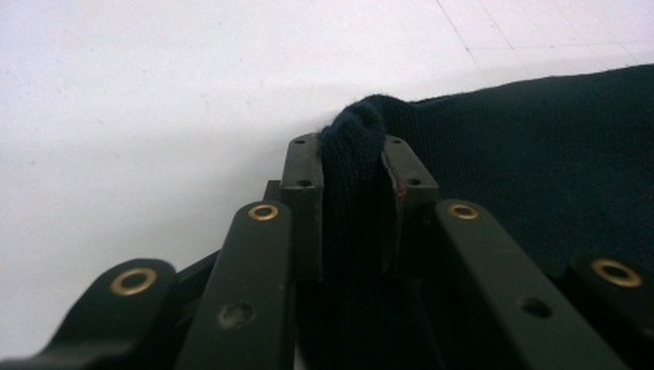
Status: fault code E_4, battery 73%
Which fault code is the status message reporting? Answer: The status message reports fault code E_4.
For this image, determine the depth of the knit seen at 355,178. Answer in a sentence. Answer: The depth is 9.4 cm.
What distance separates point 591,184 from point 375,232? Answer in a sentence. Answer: They're about 9.5 cm apart.
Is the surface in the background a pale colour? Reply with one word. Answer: Yes
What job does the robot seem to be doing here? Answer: Grasping a piece of cloth
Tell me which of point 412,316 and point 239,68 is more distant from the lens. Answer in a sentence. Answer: Point 239,68 is further.
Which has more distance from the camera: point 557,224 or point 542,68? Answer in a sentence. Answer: I'd go with point 542,68.
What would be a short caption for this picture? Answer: Gripper pinching dark fabric
